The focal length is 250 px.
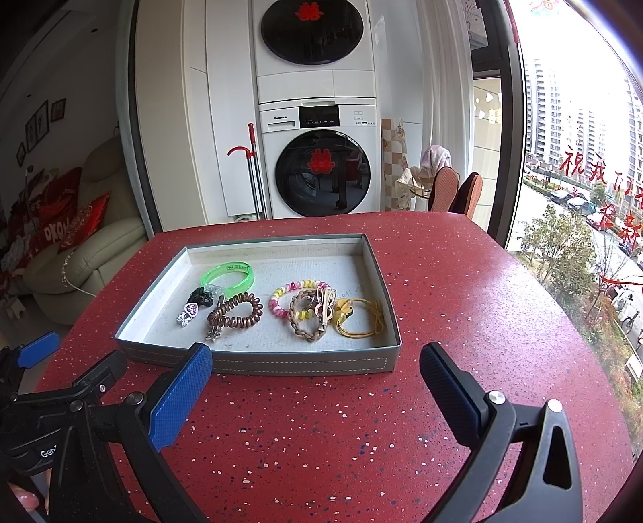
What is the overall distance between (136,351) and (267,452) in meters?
0.170

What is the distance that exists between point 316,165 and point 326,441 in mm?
1229

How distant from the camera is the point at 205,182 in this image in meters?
1.023

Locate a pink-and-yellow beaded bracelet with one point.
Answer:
(275, 303)

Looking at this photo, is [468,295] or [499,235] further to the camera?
[499,235]

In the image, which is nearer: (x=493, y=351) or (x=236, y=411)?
(x=236, y=411)

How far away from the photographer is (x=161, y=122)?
76.2 centimetres

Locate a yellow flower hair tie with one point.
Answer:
[358, 318]

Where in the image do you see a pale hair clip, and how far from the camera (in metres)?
(324, 308), 0.251 metres

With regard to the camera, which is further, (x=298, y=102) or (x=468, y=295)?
(x=298, y=102)

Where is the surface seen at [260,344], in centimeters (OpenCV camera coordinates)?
(-5.4, 6.9, 23.6)

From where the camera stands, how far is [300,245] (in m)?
0.366

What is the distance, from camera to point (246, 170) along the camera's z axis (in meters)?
1.212

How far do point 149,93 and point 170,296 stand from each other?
103.0 centimetres

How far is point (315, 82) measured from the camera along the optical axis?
0.934 m

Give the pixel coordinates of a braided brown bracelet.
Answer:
(308, 322)

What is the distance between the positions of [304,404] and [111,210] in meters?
1.592

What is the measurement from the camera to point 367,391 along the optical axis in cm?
18.9

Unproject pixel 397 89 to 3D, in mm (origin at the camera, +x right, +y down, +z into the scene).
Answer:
(467, -1044, 1047)

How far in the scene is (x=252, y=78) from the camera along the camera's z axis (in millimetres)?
924

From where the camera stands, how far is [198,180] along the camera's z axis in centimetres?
94.9
